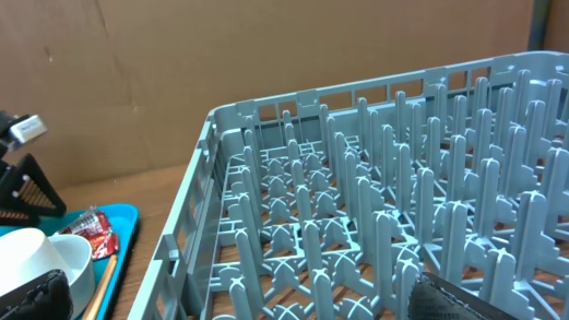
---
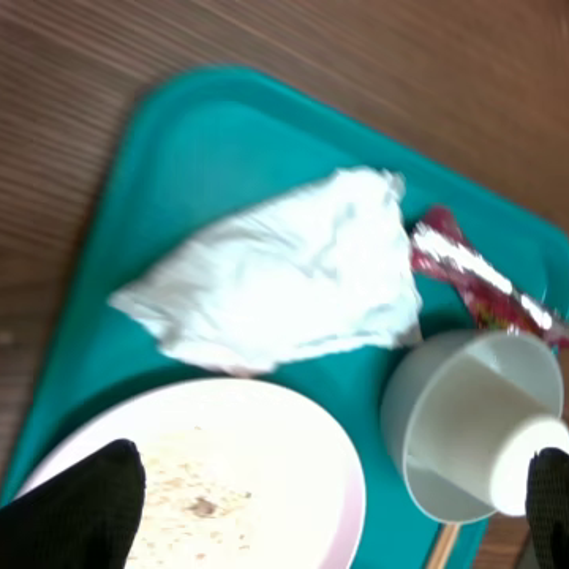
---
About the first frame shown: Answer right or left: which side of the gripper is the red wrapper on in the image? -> left
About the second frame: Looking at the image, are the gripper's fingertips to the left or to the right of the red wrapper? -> left
